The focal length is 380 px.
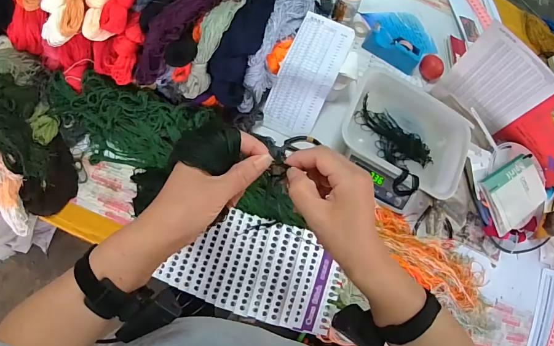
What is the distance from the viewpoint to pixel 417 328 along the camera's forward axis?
1.101 ft

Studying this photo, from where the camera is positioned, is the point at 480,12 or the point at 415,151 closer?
the point at 415,151

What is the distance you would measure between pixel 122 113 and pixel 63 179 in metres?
0.204

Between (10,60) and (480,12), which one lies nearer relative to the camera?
(10,60)

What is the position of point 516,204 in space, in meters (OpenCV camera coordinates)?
(0.603, 0.068, 0.805)

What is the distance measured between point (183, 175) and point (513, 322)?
1036mm

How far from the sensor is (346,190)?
321mm

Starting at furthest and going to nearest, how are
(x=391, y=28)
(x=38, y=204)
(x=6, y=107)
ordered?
(x=391, y=28)
(x=38, y=204)
(x=6, y=107)

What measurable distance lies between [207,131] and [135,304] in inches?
7.07

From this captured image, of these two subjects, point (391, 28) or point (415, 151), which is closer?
point (415, 151)

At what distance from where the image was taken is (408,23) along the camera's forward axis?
1.014m

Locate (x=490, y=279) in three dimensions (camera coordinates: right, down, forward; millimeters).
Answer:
(590, 272, 881)

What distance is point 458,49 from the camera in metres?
1.015

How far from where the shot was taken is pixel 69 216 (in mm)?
742

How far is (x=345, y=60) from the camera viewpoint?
80.1 cm

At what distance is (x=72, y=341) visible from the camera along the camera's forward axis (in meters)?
0.291

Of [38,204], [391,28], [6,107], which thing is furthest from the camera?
[391,28]

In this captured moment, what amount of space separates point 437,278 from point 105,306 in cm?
74.7

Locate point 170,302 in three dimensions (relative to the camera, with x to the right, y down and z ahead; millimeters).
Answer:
(-100, 125, 338)

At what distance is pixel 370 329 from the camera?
1.183 feet

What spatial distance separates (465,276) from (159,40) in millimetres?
870

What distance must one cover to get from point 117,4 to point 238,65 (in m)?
0.257

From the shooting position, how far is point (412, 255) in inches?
31.48
